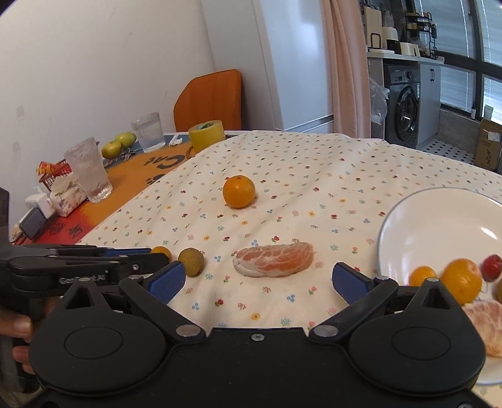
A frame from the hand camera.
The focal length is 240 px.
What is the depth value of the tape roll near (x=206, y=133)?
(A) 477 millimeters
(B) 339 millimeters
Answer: A
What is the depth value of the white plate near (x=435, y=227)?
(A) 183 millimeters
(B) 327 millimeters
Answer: A
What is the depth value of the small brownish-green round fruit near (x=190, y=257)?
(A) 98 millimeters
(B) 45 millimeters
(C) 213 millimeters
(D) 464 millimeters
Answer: C
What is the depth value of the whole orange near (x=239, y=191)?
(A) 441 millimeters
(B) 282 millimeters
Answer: B
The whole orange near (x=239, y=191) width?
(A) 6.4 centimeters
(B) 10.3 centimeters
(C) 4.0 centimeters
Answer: C
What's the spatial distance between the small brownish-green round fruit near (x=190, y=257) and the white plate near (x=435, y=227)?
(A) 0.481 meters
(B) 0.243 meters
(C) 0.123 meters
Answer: B
